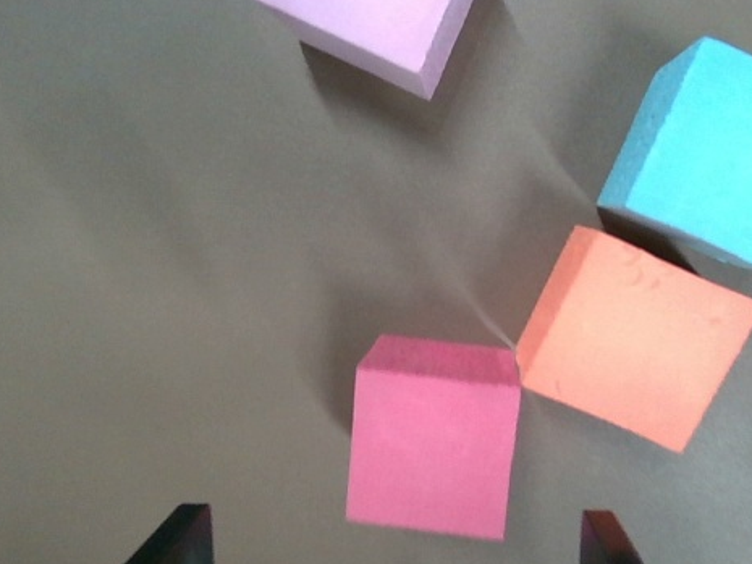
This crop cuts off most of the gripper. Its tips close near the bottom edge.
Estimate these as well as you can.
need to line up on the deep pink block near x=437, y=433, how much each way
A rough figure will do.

right by 1 cm / up by 1 cm

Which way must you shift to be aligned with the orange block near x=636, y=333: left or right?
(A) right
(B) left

A

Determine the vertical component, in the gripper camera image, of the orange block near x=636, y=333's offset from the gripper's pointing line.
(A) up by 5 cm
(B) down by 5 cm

A

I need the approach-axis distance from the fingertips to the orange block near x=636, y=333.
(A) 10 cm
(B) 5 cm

B

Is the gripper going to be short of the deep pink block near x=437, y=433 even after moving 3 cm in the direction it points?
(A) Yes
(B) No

A

